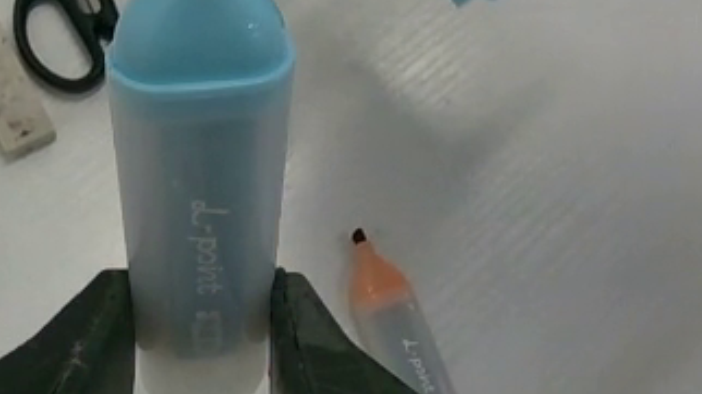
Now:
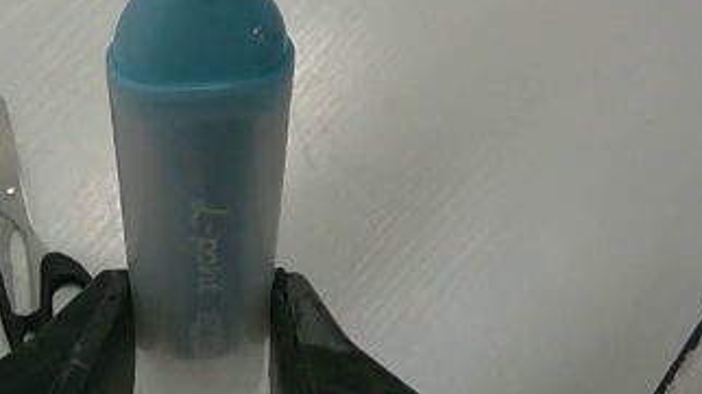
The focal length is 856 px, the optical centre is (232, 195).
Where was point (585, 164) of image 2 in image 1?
out of view
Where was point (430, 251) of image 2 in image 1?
[600, 115]
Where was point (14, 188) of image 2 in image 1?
hidden
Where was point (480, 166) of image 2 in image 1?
[656, 43]
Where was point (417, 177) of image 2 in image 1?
[592, 45]
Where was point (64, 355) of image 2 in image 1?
on the gripper
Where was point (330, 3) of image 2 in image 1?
out of view
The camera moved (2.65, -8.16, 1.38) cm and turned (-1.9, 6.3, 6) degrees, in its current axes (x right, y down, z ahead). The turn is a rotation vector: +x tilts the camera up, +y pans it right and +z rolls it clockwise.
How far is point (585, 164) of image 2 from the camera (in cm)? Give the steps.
Match in image 1: out of view, so can't triangulate
Estimated depth: about 37.3 cm
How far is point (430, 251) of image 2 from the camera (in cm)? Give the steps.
Match in image 1: (600, 115)
Lens distortion: small
With the camera's turn undone = (600, 115) rotated by (1.9, -6.3, -6) degrees = (483, 58)
Shift in y = 58 - 251 = -193 px
Pixels from centre = 58 - 195 = -137 px
Depth = (focal length * move down - pixels from centre * move ahead) / shift = (856 * (-8.16) - (-137) * 1.38) / (-193) = (-6984.96 - (-189.06)) / (-193) = -6795.9 / (-193) = 35.2 cm
